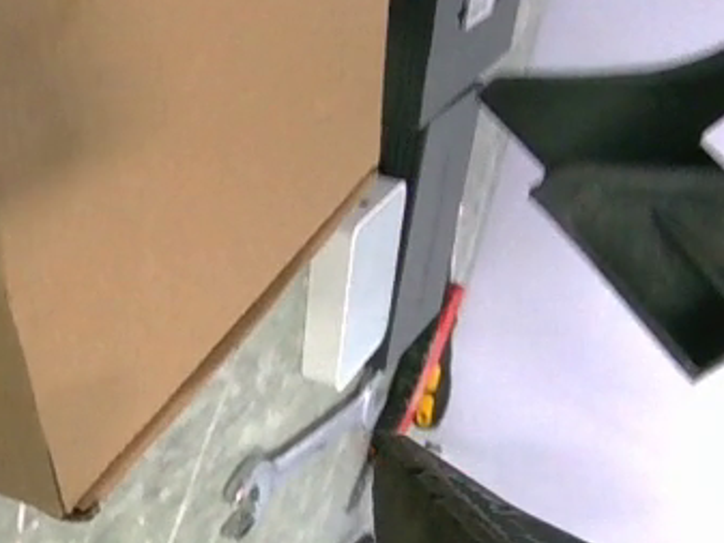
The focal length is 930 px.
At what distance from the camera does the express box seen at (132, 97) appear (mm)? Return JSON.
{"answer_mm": 184}
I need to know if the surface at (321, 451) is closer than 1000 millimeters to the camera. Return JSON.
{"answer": true}
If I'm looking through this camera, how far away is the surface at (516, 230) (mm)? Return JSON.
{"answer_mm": 893}
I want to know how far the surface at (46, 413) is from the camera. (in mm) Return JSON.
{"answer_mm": 188}
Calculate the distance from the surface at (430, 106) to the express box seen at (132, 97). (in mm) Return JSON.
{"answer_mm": 335}
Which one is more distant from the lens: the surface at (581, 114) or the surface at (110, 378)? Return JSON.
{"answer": "surface at (581, 114)"}
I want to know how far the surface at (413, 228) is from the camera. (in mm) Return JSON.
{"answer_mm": 541}
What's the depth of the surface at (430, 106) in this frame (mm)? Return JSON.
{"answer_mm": 506}
